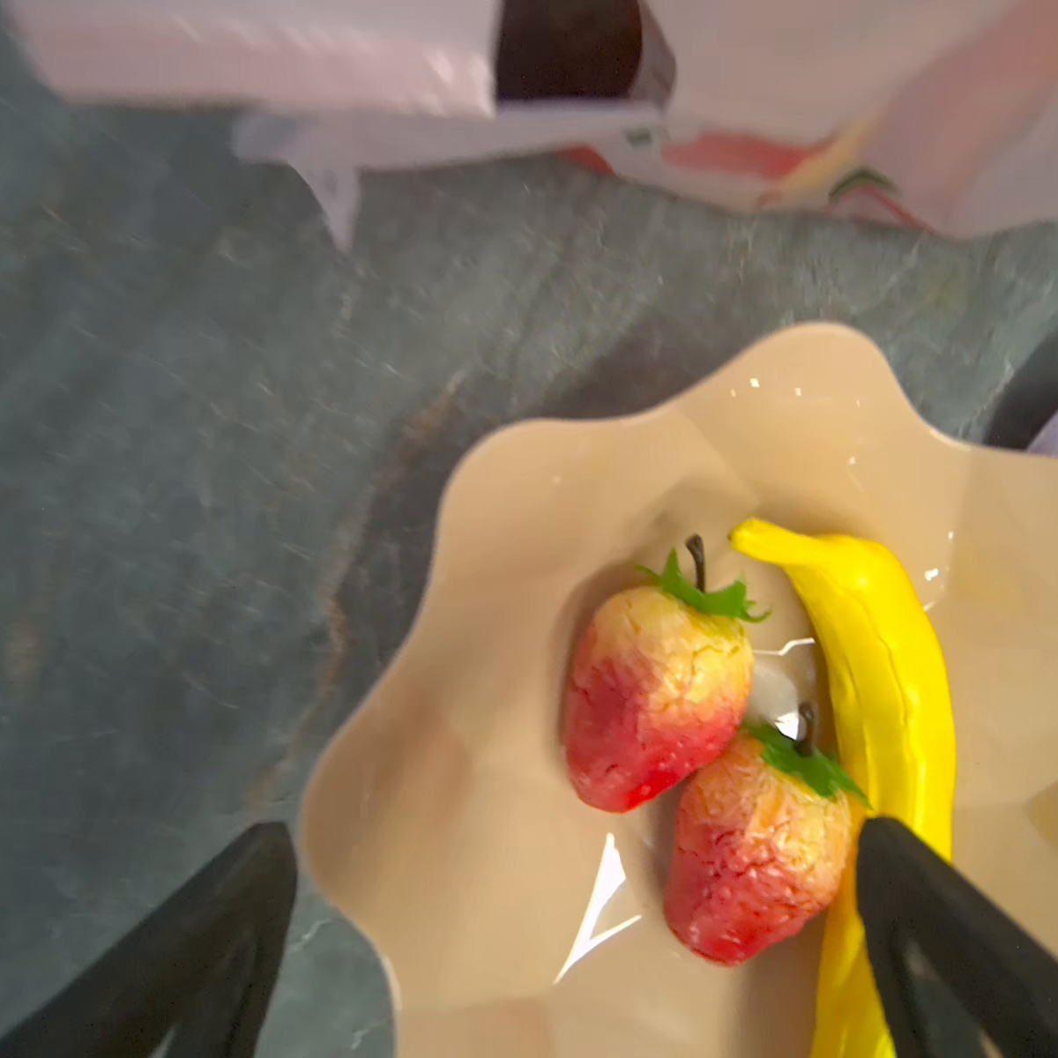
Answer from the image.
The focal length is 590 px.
From the image, the width of the red strawberry near (x=664, y=659) is estimated at 6.8 centimeters.
As the crow flies, the yellow banana near (x=893, y=721) to the red strawberry near (x=664, y=659) is 6.3 centimeters.
Of the pair the yellow banana and the bowl, the one farther out is the bowl.
